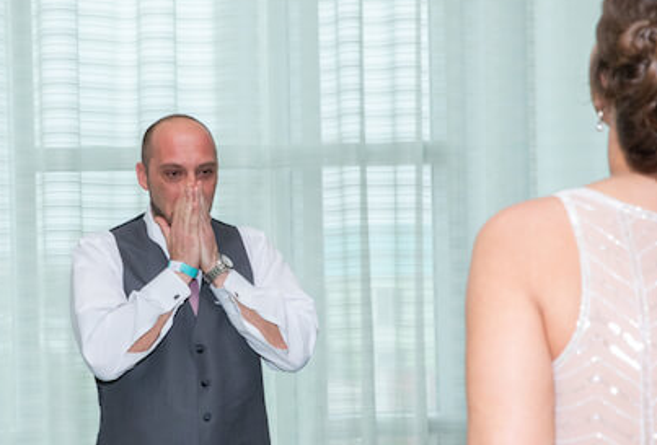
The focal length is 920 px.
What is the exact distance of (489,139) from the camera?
3387 mm

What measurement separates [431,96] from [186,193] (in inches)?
61.3

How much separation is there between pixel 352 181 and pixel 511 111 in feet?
2.07

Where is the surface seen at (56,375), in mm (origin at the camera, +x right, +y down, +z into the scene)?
(-962, 542, 3187)

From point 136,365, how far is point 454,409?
67.6 inches

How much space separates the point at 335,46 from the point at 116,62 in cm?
79

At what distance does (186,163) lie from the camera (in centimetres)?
208

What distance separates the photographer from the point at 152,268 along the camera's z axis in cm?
205

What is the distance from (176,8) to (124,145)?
0.53 meters

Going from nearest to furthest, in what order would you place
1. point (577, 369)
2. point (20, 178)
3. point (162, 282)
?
point (577, 369)
point (162, 282)
point (20, 178)

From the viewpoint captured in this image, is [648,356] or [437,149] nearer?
[648,356]

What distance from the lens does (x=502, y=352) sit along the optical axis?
0.94m

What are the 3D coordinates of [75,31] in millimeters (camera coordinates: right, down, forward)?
(-899, -680, 3238)

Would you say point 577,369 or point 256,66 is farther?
point 256,66

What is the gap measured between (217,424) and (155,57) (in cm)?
175

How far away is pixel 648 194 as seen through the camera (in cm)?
100

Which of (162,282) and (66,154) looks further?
(66,154)

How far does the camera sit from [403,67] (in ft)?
11.0

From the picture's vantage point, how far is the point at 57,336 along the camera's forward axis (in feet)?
10.5

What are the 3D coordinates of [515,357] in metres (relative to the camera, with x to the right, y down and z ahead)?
(0.19, 0.14, 0.93)

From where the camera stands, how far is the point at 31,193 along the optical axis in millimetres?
3228

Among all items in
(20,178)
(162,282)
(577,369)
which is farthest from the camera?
(20,178)

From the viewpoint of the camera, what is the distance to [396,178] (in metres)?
3.35
